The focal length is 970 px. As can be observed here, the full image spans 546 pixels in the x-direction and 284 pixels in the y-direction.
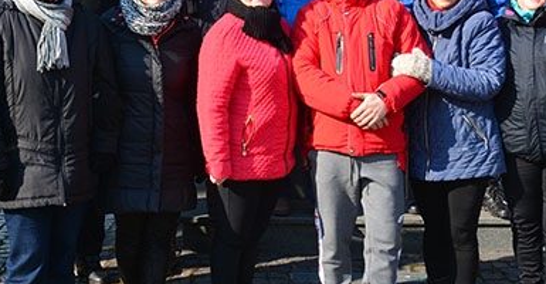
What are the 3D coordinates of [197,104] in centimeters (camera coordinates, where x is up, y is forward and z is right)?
(17, 441, -34)

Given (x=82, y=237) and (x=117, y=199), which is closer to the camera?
(x=117, y=199)

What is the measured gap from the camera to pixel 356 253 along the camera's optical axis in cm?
608

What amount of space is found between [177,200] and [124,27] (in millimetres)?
841

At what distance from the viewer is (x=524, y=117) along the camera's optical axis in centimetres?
450

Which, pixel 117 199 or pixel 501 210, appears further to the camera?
pixel 501 210

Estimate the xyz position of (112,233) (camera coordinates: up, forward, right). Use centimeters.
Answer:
(-63, 669, -111)

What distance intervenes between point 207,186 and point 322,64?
33.1 inches

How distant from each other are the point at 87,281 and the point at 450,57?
2501mm

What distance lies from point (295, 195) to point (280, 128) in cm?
198

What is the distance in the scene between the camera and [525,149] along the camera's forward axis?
452 cm

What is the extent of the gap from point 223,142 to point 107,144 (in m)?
0.52

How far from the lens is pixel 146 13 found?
14.3 feet

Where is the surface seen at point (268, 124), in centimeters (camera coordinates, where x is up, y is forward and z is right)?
(8, 440, -2)

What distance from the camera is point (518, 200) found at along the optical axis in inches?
183

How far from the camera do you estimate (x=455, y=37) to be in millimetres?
4539

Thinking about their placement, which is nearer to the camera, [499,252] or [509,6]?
[509,6]

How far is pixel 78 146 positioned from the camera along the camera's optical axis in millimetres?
4194

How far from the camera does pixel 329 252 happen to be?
4587mm

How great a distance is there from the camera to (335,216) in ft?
15.0

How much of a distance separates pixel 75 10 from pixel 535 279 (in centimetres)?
253
